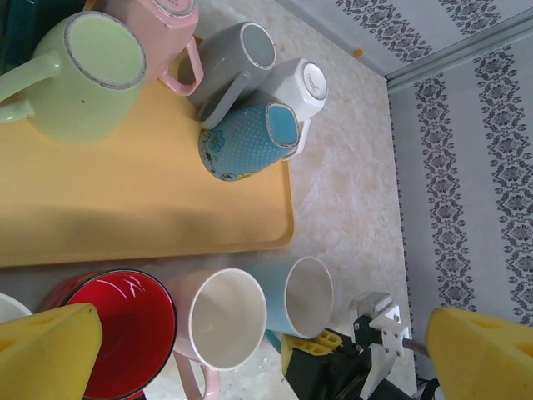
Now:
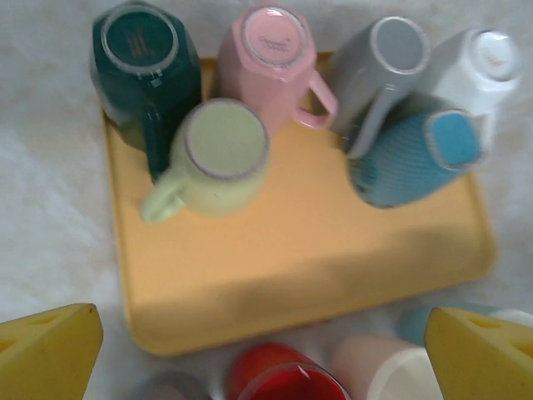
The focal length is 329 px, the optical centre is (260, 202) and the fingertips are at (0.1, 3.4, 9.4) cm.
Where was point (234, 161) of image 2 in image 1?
[111, 71]
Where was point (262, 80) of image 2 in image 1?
[149, 18]
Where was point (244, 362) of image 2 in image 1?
[66, 284]
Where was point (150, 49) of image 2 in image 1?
out of view
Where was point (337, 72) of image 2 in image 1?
[206, 55]
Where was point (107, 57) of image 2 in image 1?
out of view
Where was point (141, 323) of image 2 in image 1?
out of view
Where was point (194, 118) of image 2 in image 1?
[79, 18]
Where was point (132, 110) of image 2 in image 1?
out of view
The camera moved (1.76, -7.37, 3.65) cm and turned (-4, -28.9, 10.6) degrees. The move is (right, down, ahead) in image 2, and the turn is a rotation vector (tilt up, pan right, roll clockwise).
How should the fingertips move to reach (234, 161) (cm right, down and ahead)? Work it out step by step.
Match in image 1: (111, 71)
Lens distortion: small
Without the rotation = (111, 71) rotated by (4, 28.9, -10.6) degrees = (262, 71)
Disparity in y = 71 - 161 = -90 px
Pixels from centre = 71 - 202 = -131 px
Depth = (focal length * move down - pixels from centre * move ahead) / disparity = (329 * (-7.37) - (-131) * 3.65) / (-90) = (-2424.73 - (-478.15)) / (-90) = -1946.58 / (-90) = 21.6 cm
Right of the camera = (x - centre x) * depth / focal length = (234 - 260) * 21.6 / 329 = -1.7 cm
Down from the camera = (y - centre y) * depth / focal length = (161 - 202) * 21.6 / 329 = -2.7 cm
Offset = (right, down, depth) - fingertips = (-1.7, -2.7, 21.6) - (0.1, 3.4, 9.4) = (-1.8, -6.1, 12.2) cm
If I closed now, would that point be between the fingertips? no
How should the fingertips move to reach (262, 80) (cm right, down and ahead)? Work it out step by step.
Match in image 1: (149, 18)
Lens distortion: small
Without the rotation = (149, 18) rotated by (4, 28.9, -10.6) degrees = (284, 7)
Disparity in y = 7 - 80 = -73 px
Pixels from centre = 7 - 202 = -195 px
Depth = (focal length * move down - pixels from centre * move ahead) / disparity = (329 * (-7.37) - (-195) * 3.65) / (-73) = (-2424.73 - (-711.75)) / (-73) = -1712.98 / (-73) = 23.5 cm
Right of the camera = (x - centre x) * depth / focal length = (262 - 260) * 23.5 / 329 = 0.1 cm
Down from the camera = (y - centre y) * depth / focal length = (80 - 202) * 23.5 / 329 = -8.7 cm
Offset = (right, down, depth) - fingertips = (0.1, -8.7, 23.5) - (0.1, 3.4, 9.4) = (0.0, -12.1, 14.1) cm
If I closed now, would that point be between the fingertips? no
